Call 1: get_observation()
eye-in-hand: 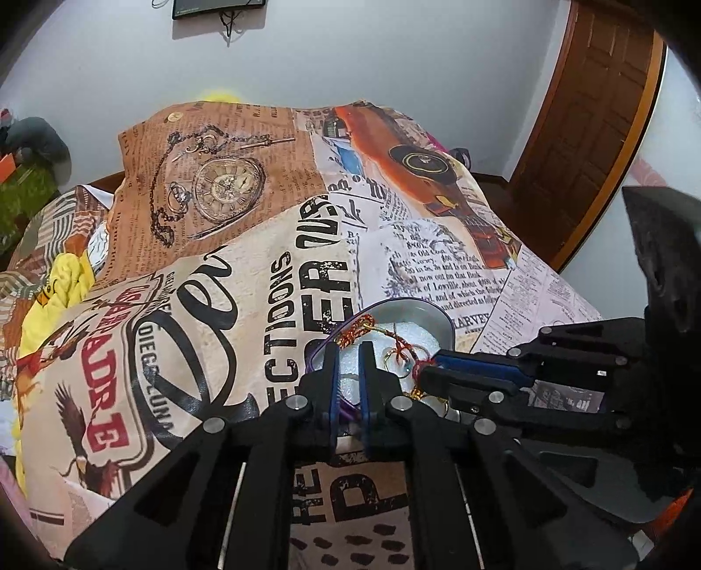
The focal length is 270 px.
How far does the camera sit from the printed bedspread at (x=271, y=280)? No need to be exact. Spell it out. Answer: Nine inches.
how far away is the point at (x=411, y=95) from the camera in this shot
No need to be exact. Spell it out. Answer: Forty-seven inches.
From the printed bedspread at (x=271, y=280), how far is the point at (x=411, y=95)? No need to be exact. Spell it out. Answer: Fifty-eight inches.
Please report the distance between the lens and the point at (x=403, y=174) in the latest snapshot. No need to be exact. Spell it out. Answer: Twenty-one inches.
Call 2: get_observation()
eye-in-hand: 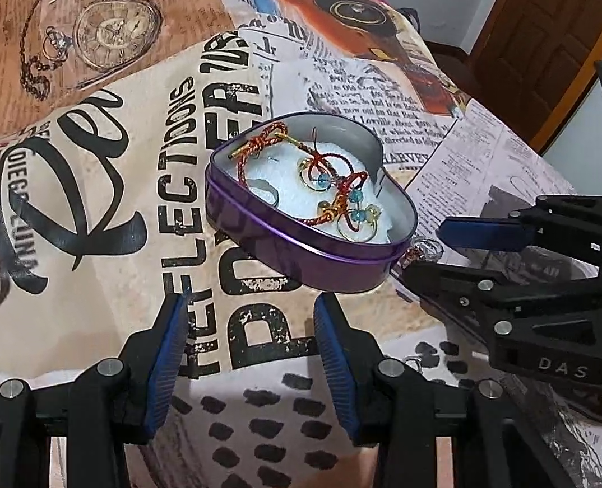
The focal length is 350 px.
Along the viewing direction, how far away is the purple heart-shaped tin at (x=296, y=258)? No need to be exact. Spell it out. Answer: Six inches.
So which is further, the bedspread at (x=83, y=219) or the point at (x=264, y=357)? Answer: The bedspread at (x=83, y=219).
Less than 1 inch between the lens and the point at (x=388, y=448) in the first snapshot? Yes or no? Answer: No.
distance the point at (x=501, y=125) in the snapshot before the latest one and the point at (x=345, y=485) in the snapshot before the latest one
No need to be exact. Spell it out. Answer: Eighty-five inches.
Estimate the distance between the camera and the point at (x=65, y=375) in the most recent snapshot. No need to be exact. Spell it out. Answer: Four inches.
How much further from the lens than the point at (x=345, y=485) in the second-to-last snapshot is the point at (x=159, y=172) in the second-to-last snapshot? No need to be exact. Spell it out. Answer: Nine inches.
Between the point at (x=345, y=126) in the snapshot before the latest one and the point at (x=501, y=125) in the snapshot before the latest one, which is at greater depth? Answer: The point at (x=501, y=125) in the snapshot before the latest one.
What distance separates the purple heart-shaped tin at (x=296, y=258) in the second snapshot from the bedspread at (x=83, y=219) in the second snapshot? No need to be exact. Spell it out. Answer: Five inches.
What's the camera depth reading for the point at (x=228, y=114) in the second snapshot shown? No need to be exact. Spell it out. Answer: Eight inches.
